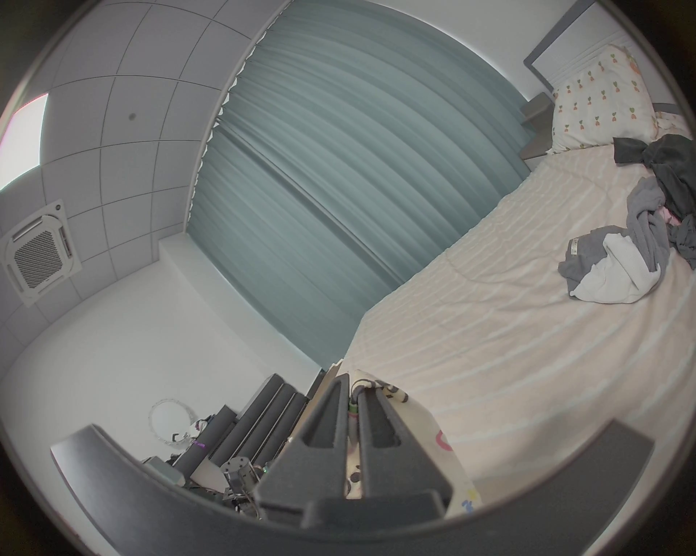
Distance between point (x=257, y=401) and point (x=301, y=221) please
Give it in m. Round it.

1.9m

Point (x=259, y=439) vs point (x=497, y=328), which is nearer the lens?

point (x=497, y=328)

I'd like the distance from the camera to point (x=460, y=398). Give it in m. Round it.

0.3m

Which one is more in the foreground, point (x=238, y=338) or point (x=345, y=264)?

point (x=345, y=264)

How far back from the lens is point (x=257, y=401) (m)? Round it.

1.7m

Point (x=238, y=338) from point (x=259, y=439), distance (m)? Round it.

1.2m

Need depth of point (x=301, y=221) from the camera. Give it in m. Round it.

1.6m

